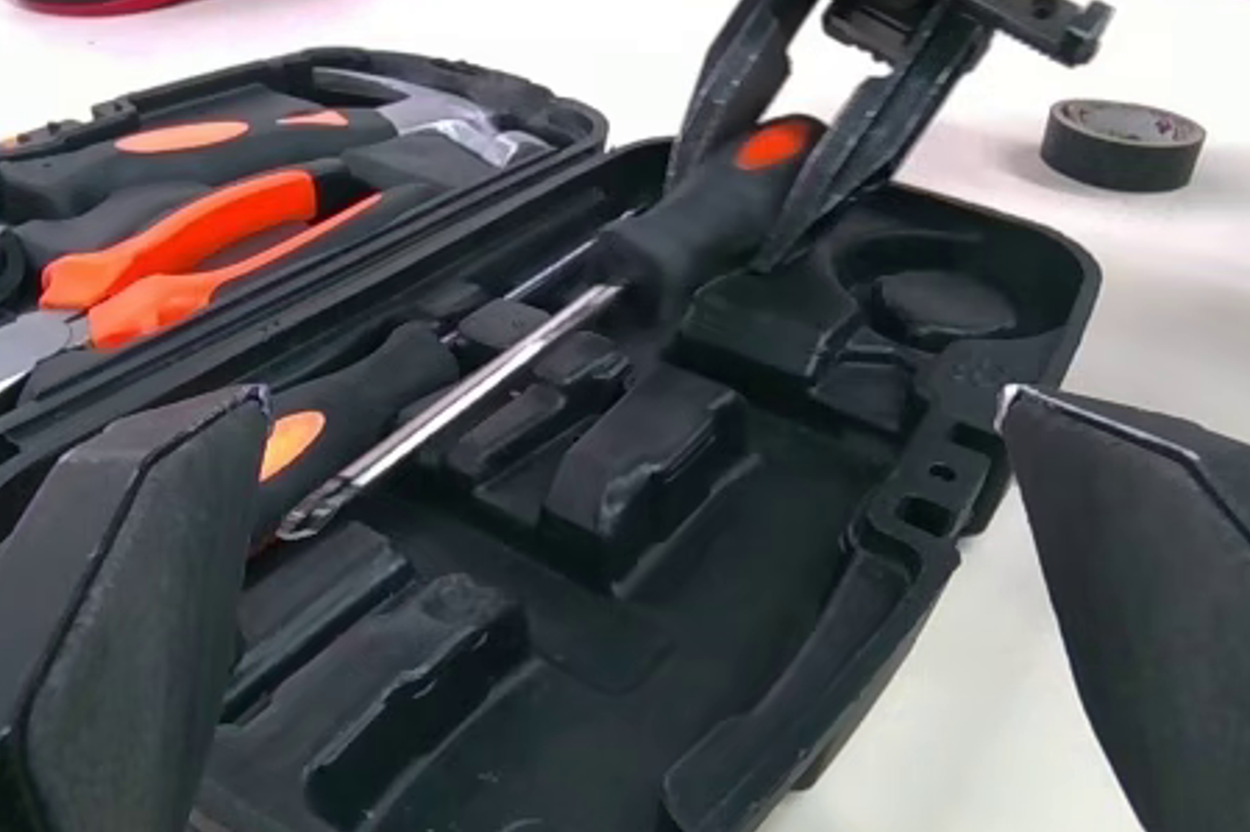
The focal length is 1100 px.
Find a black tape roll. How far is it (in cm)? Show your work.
Position in the image: (1123, 143)
Opposite edges: (1044, 131), (1194, 161)
Span in the image = sqrt((1194 - 1044)^2 + (161 - 131)^2) = 153 px
True span: about 5.0 cm
Distance from the camera = focal length * true span / span in the image = 1100 * 5.0 / 153 = 35.9 cm
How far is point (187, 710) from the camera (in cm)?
8.0
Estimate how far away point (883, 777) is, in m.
0.173
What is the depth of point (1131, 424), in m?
0.084
